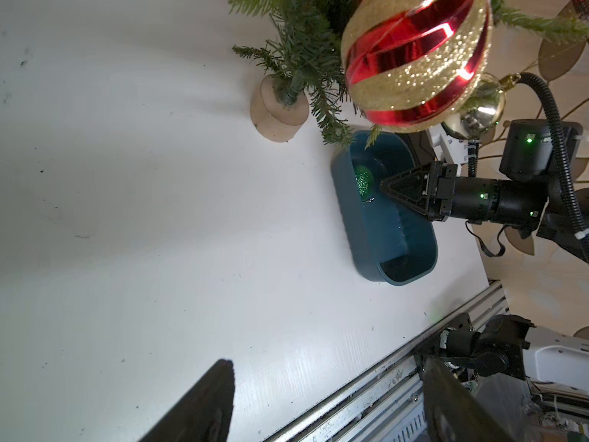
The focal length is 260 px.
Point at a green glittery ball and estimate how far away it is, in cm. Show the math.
Pixel: (364, 178)
Edge pixels: (361, 165), (368, 196)
Apparent span = √((368 - 361)² + (196 - 165)²) = 32 px
True span ≈ 5.8 cm
Depth = focal length · true span / apparent span = 260 · 5.8 / 32 = 47.1 cm
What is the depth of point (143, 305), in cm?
26.8
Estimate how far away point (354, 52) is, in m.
0.129
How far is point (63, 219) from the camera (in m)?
0.248
